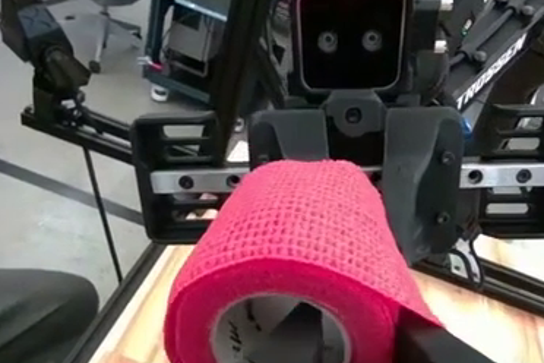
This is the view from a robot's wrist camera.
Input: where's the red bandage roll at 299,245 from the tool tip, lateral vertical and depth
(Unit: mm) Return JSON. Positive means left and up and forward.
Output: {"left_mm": 14, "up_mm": 23, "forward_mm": -11}
